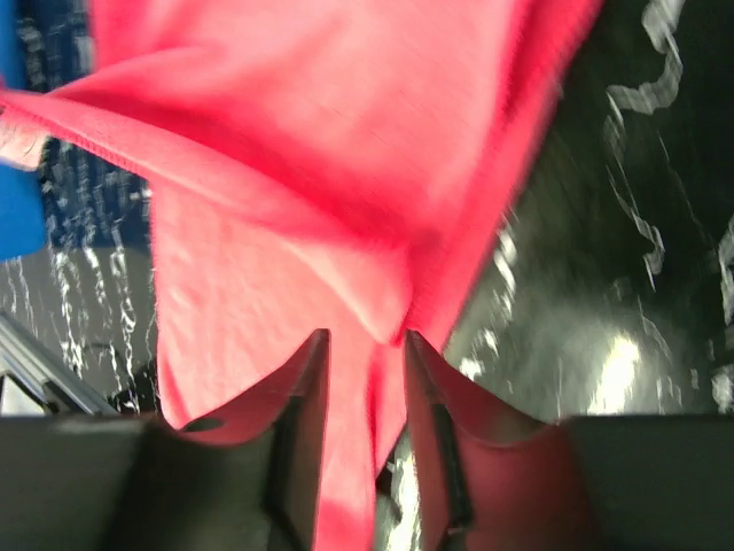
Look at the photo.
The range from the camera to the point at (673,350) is 16.8 cm.
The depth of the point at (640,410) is 18.0 cm.
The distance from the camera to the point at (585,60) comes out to 16.3 cm.
